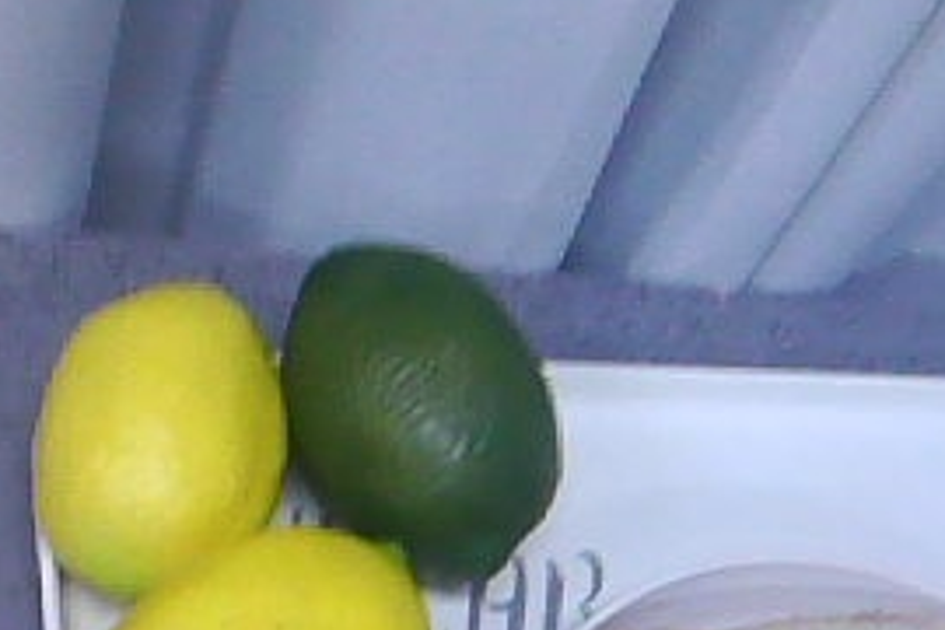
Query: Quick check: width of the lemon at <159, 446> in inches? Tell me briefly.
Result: roughly 2.2 inches
